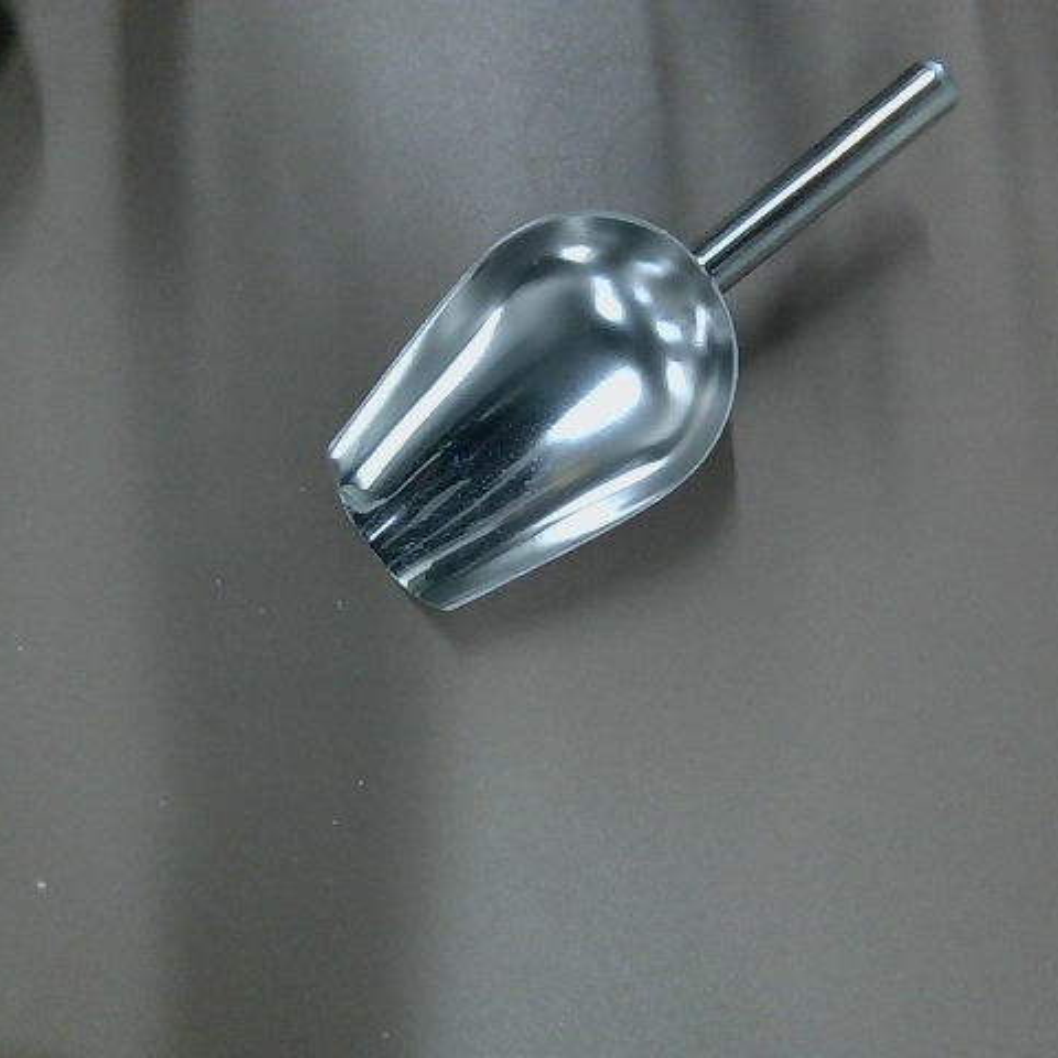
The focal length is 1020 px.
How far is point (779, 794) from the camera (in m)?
0.35
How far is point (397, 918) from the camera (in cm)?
34.7
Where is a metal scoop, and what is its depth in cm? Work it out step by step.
Pixel: (536, 428)
Opposite edges: (561, 216), (734, 389)
Apparent size = √((734 − 561)² + (389 − 216)²) = 245 px
Physical size ≈ 7.7 cm
Depth = focal length × physical size ÷ apparent size = 1020 × 7.7 ÷ 245 = 32.1 cm
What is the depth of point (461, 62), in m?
0.37
